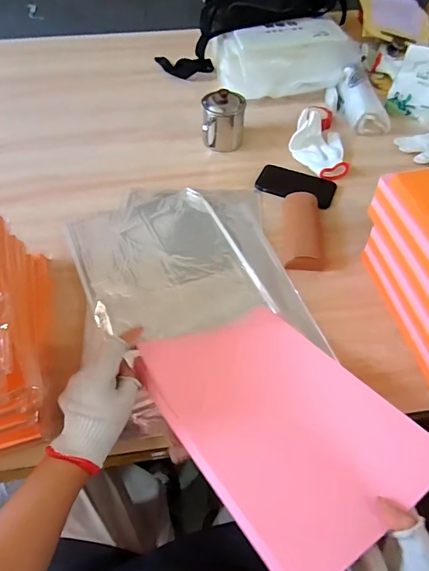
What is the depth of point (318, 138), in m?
0.804
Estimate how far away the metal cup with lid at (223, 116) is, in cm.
83.5
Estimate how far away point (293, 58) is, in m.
0.911
